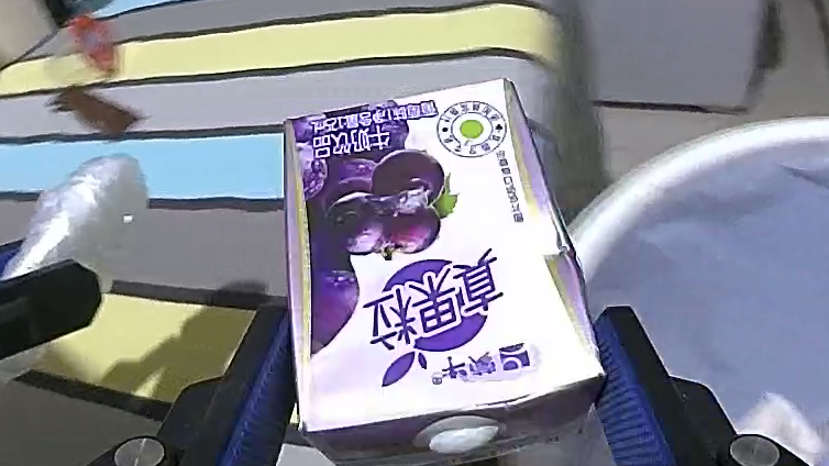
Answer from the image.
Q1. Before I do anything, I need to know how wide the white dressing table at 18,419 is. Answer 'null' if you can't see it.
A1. null

